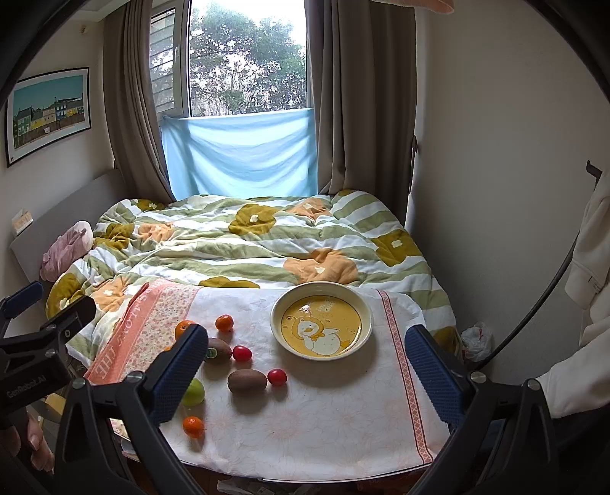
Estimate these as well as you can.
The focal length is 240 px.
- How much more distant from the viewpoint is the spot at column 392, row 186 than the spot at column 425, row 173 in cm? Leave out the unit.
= 25.5
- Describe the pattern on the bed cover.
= It has green and white wavy stripes with large mustard-yellow and orange flowers.
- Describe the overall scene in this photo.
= A bedroom is seen from behind a pair of dark gripper arms, with a table covered by a pale cloth in the foreground. Several pieces of fruit or vegetables and a round dish are laid out on the table. Behind it is a bed with a patterned cover, below a window with dark curtains and trees outside.
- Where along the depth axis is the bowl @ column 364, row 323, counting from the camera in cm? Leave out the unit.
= 44.0
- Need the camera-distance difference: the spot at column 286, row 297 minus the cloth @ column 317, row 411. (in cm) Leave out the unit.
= 17.7
